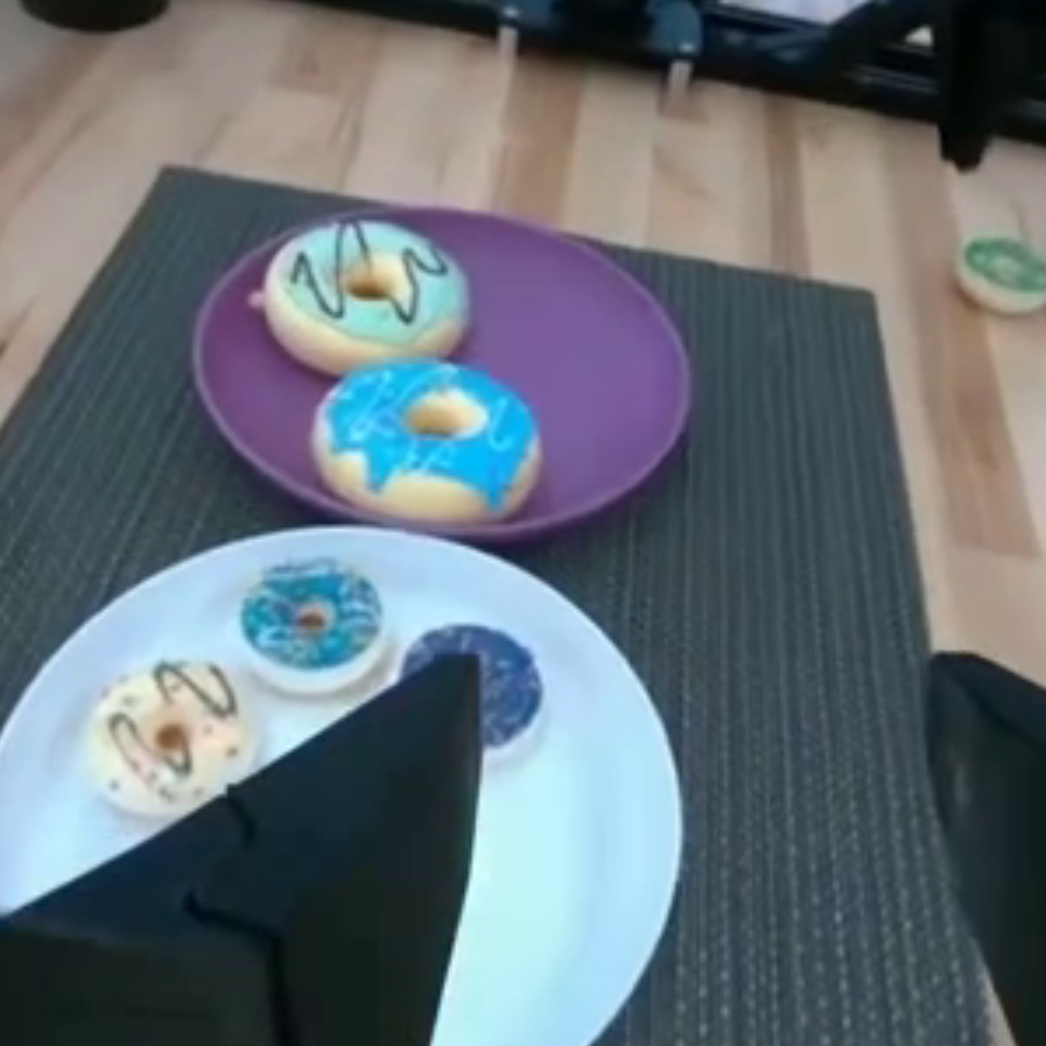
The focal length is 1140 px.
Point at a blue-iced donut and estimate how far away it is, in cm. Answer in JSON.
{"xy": [309, 620], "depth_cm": 36.8}
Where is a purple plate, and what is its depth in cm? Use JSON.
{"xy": [575, 334], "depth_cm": 51.1}
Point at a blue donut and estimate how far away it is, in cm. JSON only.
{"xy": [512, 690], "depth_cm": 36.3}
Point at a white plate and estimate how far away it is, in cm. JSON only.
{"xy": [575, 865], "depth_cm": 33.9}
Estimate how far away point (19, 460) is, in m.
0.415
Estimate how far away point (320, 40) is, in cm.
66.5
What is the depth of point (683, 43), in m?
0.692
